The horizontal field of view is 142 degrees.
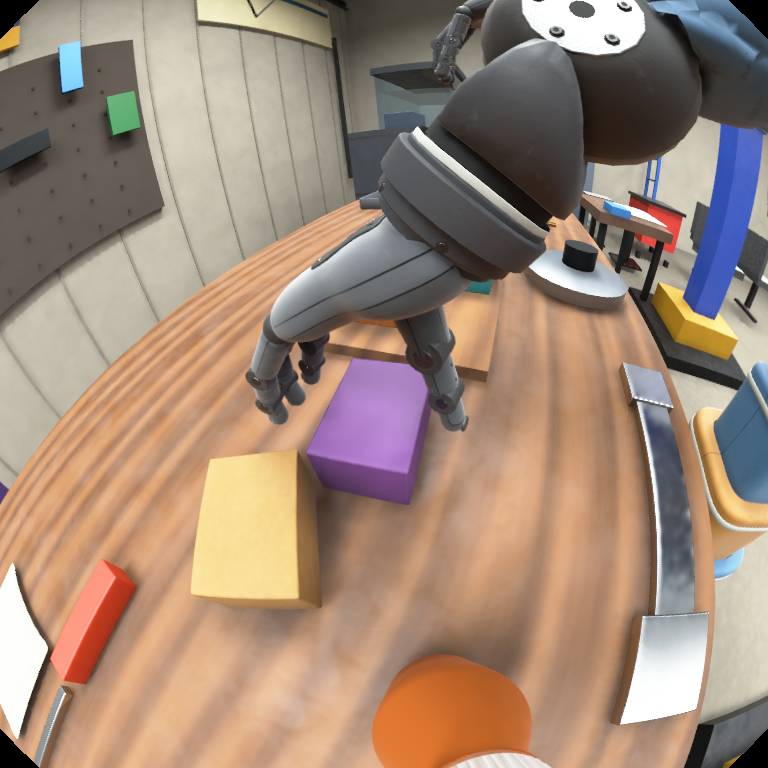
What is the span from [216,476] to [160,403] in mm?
216

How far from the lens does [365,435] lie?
20.4cm

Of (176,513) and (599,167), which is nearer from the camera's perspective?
(176,513)

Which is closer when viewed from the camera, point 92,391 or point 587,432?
point 587,432

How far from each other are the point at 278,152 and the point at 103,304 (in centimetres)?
266.5

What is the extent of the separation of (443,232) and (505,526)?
19.7 cm

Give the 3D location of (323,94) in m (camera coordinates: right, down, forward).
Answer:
(-0.891, -4.265, 3.108)

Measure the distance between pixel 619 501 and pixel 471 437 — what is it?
143mm

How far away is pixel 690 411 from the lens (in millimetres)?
1089

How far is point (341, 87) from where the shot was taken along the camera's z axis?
3.205m

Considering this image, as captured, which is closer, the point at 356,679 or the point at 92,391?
the point at 356,679

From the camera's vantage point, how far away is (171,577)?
0.563 ft

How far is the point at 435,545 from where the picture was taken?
0.628 feet

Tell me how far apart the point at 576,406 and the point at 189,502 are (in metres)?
0.372

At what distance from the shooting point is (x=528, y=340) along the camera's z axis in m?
0.345

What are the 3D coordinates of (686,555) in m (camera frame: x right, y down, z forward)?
(0.233, 0.132, 0.130)

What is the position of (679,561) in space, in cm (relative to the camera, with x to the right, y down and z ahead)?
(22.3, 13.4, 13.0)

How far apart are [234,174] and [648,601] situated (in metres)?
3.734

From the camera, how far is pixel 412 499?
21.9 cm

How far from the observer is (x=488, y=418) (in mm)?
268

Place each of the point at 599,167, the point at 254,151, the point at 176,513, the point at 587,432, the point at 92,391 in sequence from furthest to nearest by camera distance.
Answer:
the point at 599,167
the point at 254,151
the point at 92,391
the point at 587,432
the point at 176,513

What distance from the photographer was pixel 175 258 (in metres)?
2.193

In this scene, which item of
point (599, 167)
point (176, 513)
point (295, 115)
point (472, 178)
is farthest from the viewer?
point (599, 167)
